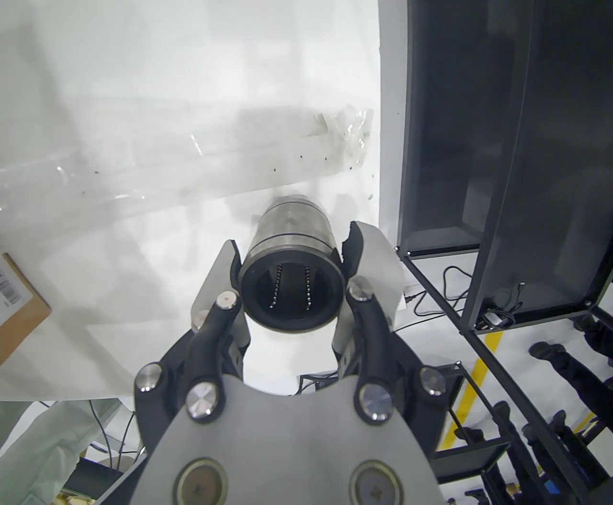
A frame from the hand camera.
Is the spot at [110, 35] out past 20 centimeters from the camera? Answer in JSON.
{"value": false}
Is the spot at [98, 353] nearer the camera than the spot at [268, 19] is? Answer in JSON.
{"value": false}
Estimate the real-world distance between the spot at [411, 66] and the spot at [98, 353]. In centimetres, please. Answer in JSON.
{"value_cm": 90.1}
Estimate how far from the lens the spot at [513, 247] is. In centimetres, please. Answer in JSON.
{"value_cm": 43.0}
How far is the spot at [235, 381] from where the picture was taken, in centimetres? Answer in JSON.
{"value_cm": 6.3}
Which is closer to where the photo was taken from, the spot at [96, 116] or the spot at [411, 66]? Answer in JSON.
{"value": "spot at [96, 116]"}
